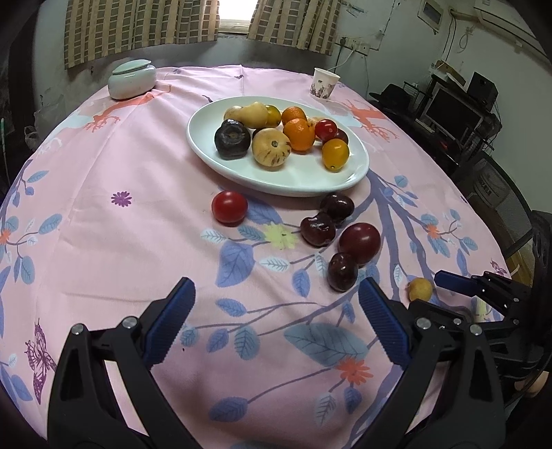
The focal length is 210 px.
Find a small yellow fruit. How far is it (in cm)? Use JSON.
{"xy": [420, 289], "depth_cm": 16.5}
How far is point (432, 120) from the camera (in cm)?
112.8
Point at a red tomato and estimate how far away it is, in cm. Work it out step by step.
Pixel: (229, 206)
Opposite edges: (211, 203), (246, 213)
Size in pixels = √((246 - 211)² + (213 - 203)²) = 36 px
Real size ≈ 3.3 cm
Depth = focal length · real size / size in pixels = 210 · 3.3 / 36 = 19.2 cm
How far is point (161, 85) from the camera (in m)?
0.42
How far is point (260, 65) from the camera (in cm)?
97.0
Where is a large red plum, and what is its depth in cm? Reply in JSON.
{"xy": [360, 239], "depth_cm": 17.7}
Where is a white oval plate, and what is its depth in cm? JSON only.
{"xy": [297, 180], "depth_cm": 24.9}
